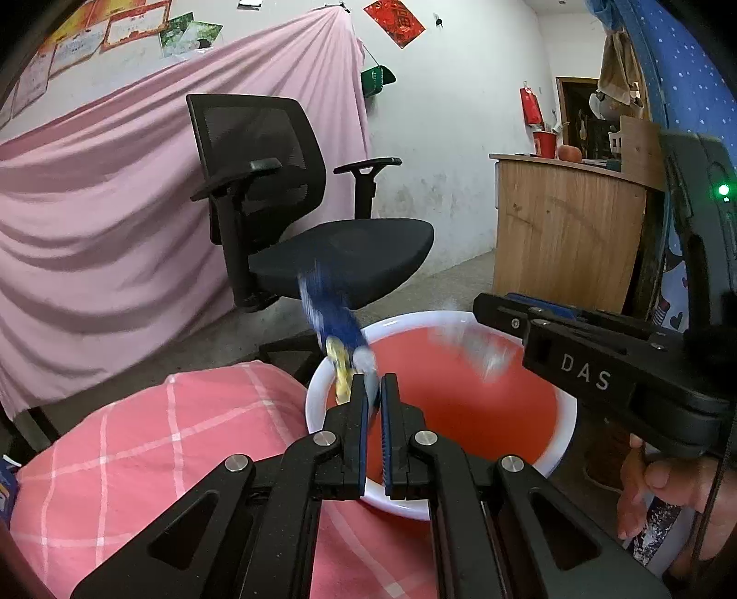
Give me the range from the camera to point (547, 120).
215.6 centimetres
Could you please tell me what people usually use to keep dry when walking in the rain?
An umbrella or a raincoat.
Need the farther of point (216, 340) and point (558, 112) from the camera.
point (558, 112)
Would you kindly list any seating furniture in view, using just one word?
Chair
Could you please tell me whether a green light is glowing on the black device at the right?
Yes, it is.
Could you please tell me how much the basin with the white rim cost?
I'm sorry, but I can't tell its price from a photo.
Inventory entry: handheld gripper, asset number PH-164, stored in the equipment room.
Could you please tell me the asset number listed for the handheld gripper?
The asset number listed is PH-164.
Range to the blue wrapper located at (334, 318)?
14.4 centimetres
